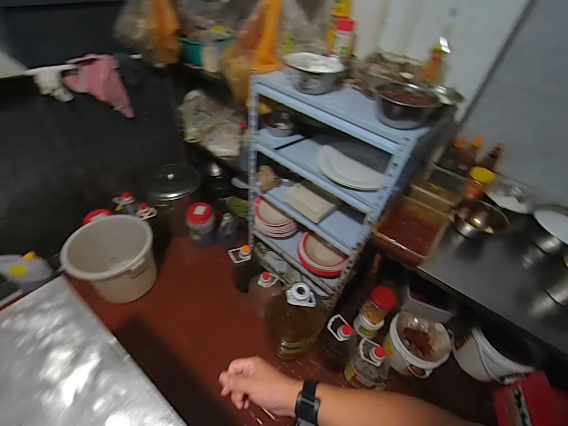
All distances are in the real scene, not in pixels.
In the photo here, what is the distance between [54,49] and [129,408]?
1.521m

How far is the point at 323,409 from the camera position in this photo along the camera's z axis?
41.1 centimetres

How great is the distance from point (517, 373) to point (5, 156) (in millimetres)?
2403

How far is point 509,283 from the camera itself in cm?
96.8

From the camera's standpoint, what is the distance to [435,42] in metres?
0.830

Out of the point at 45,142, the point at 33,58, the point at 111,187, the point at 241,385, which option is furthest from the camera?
the point at 111,187

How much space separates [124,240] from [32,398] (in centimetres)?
109.3

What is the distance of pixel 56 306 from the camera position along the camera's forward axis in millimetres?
679

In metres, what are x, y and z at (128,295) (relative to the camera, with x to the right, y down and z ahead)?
(-0.854, 0.455, 1.495)

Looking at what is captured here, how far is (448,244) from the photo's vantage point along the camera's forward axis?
1.032m

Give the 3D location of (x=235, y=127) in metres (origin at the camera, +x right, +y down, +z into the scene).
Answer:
(-0.299, -0.521, 1.658)

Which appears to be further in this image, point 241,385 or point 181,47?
point 181,47

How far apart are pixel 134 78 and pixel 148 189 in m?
0.625

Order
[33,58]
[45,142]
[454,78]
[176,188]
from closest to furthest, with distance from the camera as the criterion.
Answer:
[454,78] → [33,58] → [45,142] → [176,188]

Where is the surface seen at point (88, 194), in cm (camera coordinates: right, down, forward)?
(-111.1, -10.6, 154.7)

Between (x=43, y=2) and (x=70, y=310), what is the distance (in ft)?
4.275

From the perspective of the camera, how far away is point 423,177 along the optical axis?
1.150 m

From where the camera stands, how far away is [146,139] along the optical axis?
63.42 inches

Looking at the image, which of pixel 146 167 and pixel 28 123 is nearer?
pixel 28 123

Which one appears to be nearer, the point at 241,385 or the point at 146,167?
the point at 241,385

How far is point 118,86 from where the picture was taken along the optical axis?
4.473ft

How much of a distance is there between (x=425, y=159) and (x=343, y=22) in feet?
1.899

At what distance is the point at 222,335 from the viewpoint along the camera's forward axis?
54.77 inches
